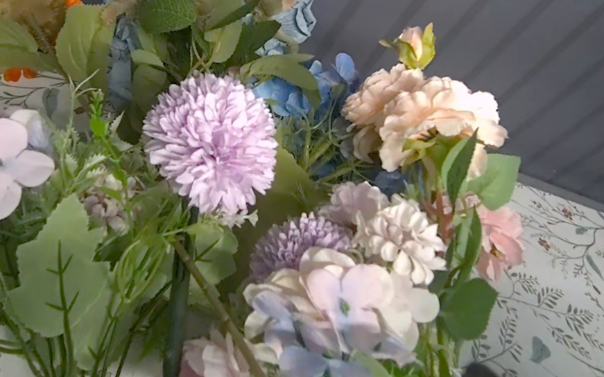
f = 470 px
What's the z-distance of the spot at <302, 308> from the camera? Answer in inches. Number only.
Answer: 8.6
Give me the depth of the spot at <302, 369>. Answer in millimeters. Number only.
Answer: 213
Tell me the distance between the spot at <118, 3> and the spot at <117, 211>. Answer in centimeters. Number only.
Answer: 17.9
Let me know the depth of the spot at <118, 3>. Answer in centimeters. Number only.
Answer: 32.5
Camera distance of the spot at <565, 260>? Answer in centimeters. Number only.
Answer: 58.8
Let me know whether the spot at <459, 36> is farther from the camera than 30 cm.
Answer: yes
